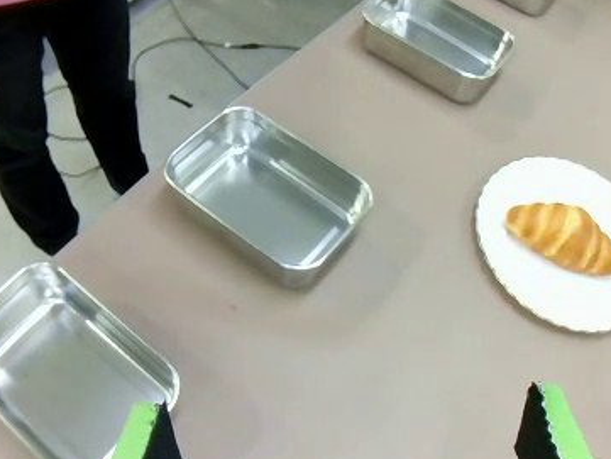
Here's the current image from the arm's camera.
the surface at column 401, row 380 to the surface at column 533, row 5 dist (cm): 62.7
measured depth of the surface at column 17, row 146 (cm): 112.6
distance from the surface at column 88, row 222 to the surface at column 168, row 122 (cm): 41.3
